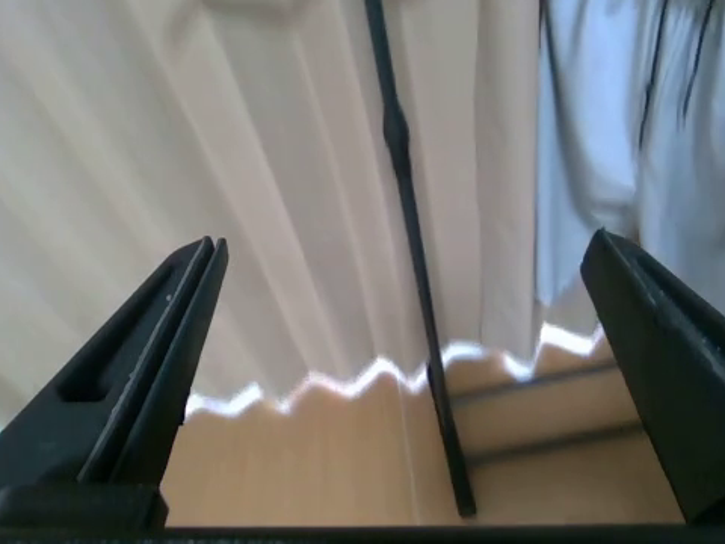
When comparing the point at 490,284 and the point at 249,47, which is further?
the point at 490,284

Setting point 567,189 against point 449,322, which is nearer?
point 567,189

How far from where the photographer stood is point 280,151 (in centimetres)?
83.1

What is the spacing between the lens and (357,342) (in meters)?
1.26

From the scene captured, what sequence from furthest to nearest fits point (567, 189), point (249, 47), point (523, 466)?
point (523, 466), point (567, 189), point (249, 47)

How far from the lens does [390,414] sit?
50.64 inches

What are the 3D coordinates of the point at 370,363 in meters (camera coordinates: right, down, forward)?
(0.021, 0.250, 1.356)

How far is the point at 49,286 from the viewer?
1.01m

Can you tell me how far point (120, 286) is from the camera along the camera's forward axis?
1.02 metres

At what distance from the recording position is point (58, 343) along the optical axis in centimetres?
115.5

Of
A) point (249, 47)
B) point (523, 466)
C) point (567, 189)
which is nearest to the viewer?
point (249, 47)

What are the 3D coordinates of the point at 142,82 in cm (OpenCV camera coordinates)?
(-33.6, -29.0, 74.8)

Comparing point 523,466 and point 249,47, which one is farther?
point 523,466

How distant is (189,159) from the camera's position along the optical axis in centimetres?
85.5

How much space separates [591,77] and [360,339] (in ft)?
2.61

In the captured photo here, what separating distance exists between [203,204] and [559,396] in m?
0.95

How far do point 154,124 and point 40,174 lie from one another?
8.86 inches

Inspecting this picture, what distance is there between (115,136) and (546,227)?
0.77 metres

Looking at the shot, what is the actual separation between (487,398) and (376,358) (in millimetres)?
309

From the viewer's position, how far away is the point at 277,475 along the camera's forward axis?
4.089 feet

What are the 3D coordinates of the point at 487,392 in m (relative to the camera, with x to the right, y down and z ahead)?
(0.319, 0.309, 1.266)

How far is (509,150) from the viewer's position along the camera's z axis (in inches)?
32.81

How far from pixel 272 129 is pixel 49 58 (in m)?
0.32
